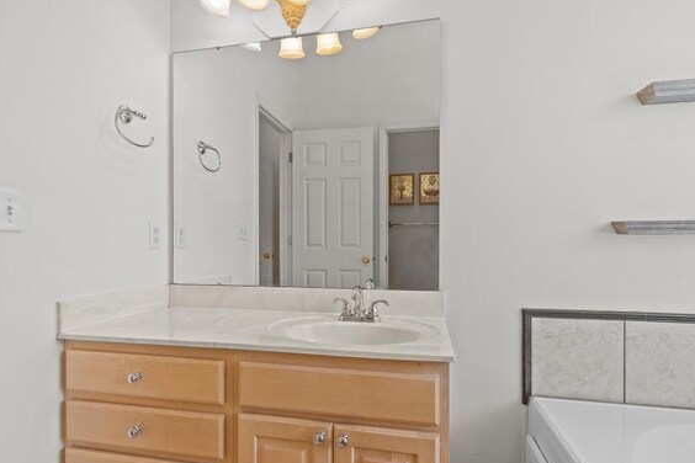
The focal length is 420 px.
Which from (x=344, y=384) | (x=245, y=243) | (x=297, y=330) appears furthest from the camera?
(x=245, y=243)

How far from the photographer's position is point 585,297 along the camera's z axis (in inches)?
61.2

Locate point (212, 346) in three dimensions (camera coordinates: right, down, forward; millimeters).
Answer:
(-394, 336, 1201)

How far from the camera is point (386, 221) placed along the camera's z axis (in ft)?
5.63

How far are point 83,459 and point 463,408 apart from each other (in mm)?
1321

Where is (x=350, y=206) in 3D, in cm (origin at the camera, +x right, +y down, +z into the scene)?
(1, -10, 175)

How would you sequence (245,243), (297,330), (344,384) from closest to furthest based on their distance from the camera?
(344,384), (297,330), (245,243)

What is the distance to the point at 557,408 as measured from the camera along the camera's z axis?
148cm

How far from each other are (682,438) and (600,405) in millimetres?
226

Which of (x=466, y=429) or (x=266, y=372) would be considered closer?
(x=266, y=372)

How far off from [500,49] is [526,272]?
85 centimetres

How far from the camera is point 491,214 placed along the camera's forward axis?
1.63 metres

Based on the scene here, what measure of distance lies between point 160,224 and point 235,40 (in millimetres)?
884

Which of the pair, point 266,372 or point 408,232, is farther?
point 408,232

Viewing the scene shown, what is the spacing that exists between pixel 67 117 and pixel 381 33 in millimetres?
1196

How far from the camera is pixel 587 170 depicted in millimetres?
1558

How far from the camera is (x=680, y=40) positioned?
1516 mm

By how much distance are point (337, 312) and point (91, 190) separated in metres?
1.00

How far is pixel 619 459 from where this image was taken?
115 cm

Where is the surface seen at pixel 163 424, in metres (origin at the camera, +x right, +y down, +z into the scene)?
(-0.55, 0.57, 1.21)

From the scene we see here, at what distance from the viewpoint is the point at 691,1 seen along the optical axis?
151 centimetres

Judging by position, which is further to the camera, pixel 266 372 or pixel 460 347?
pixel 460 347

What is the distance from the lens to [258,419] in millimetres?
1168
